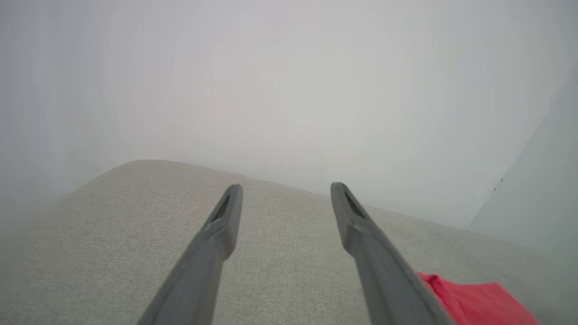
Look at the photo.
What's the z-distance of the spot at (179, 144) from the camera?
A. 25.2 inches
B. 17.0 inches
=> A
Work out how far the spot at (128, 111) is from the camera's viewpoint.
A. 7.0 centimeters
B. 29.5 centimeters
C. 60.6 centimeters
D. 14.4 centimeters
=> C
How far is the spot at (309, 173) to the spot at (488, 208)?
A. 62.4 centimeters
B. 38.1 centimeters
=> A
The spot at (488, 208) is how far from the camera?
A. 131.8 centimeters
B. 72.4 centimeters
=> B
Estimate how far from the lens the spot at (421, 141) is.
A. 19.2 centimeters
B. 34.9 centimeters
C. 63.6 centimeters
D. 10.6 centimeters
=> C
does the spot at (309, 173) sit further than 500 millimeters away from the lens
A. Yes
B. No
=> A
